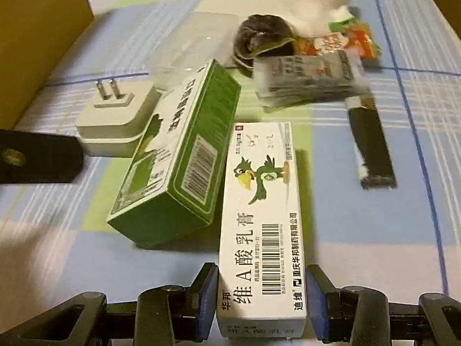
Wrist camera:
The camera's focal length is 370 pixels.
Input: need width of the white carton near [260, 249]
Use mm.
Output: roughly 34 mm
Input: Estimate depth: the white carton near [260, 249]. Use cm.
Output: roughly 14.8 cm
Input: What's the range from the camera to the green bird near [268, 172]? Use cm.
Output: roughly 17.5 cm
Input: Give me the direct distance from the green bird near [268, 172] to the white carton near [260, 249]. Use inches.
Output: roughly 1.7 in
